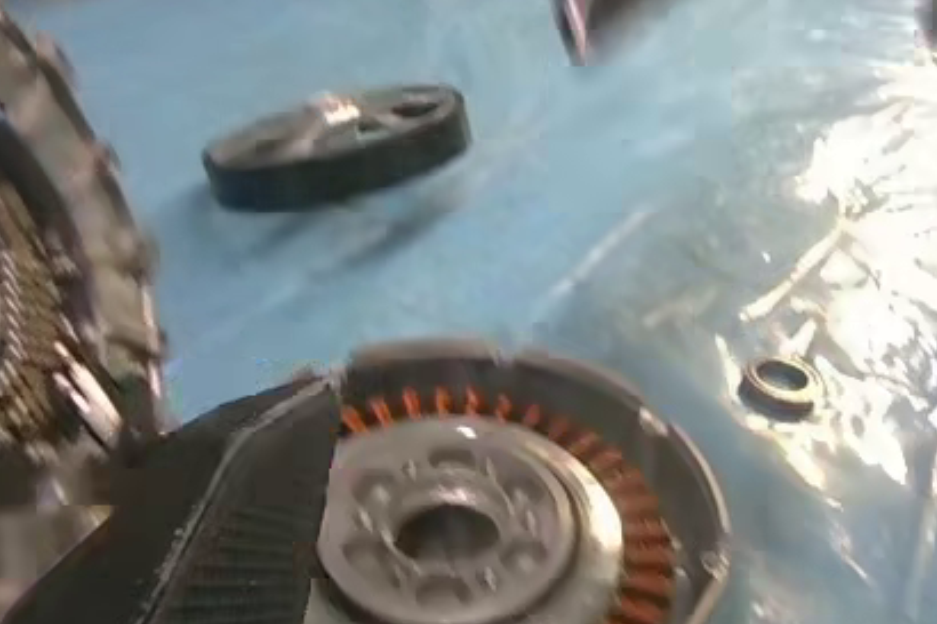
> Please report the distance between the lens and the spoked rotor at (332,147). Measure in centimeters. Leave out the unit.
25.5
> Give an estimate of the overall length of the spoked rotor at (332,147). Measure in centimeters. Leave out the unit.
7.8
